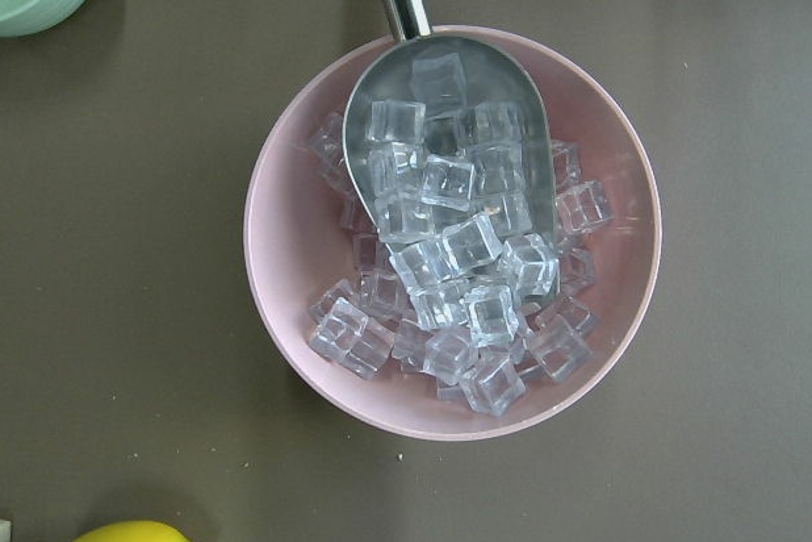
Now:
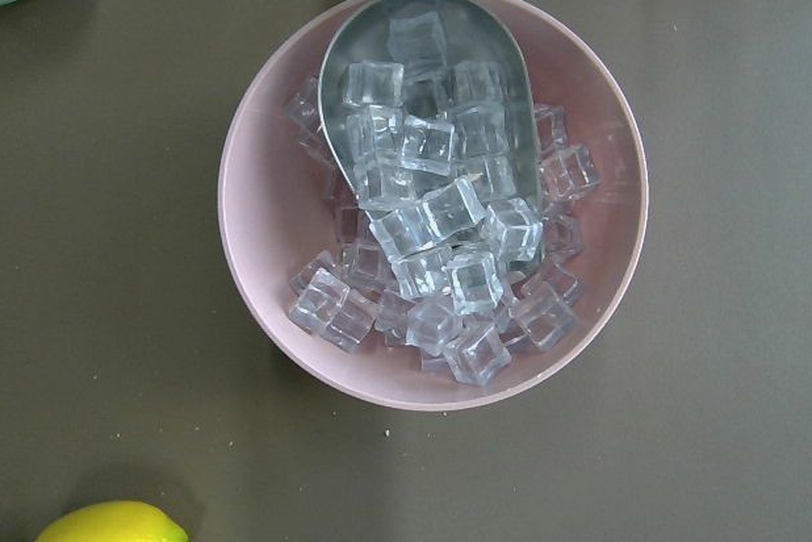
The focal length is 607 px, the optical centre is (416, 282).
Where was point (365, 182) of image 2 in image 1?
[386, 215]
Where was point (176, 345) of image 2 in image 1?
[195, 367]
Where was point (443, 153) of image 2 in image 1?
[463, 191]
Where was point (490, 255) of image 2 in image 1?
[507, 289]
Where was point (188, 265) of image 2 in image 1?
[208, 289]
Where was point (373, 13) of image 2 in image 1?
[398, 56]
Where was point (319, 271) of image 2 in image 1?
[339, 300]
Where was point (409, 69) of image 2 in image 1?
[430, 107]
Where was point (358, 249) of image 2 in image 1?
[376, 279]
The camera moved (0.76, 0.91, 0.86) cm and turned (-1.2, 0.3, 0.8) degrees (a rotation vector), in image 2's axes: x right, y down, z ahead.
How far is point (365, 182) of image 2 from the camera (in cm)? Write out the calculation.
In image 1: (386, 215)
Lens distortion: small
Corrected for the turn = (386, 215) rotated by (1.2, -0.3, -0.8) degrees = (382, 203)
Shift in y = 203 - 182 = 21 px
Pixels from centre = 203 - 282 = -79 px
Depth = (focal length · move down - pixels from centre · move ahead) / shift = (607 · 0.91 - (-79) · 0.86) / 21 = (552.37 - (-67.94)) / 21 = 620.31 / 21 = 29.5 cm
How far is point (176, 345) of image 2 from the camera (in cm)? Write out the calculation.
In image 1: (195, 367)
Lens distortion: small
Corrected for the turn = (195, 367) rotated by (1.2, -0.3, -0.8) degrees = (193, 357)
Shift in x = 193 - 176 = 17 px
Pixels from centre = 193 - 416 = -223 px
Depth = (focal length · move right - pixels from centre · move ahead) / shift = (607 · 0.76 - (-223) · 0.86) / 17 = (461.32 - (-191.78)) / 17 = 653.1 / 17 = 38.4 cm
